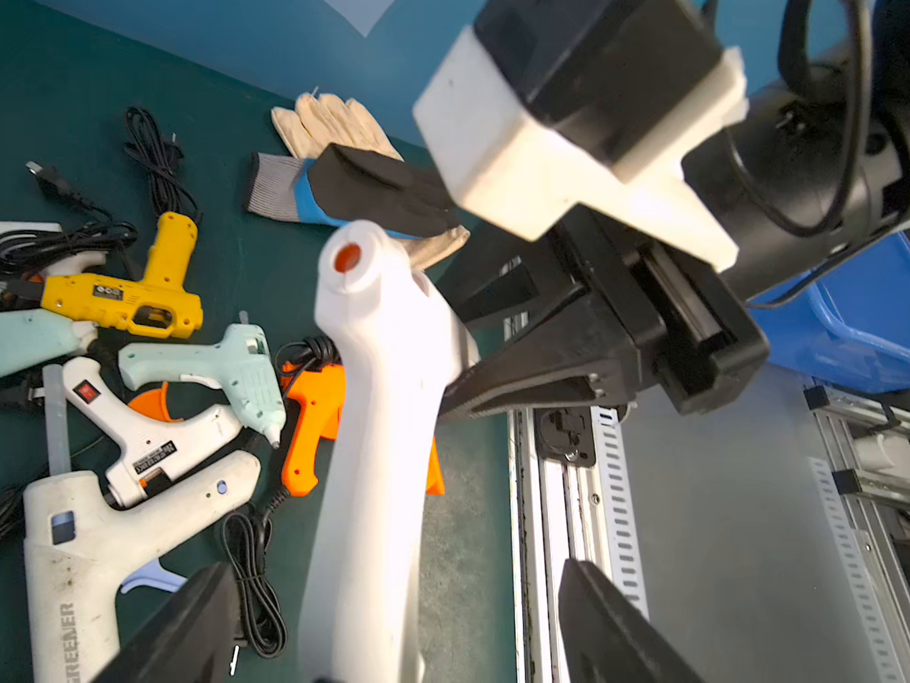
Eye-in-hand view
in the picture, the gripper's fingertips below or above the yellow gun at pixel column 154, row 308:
below
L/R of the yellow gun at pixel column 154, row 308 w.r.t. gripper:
left
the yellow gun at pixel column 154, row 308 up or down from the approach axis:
down
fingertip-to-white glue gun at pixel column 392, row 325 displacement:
0.1 inches to the left, 1.2 inches up, 1.7 inches forward
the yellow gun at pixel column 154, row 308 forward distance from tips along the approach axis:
10.6 inches
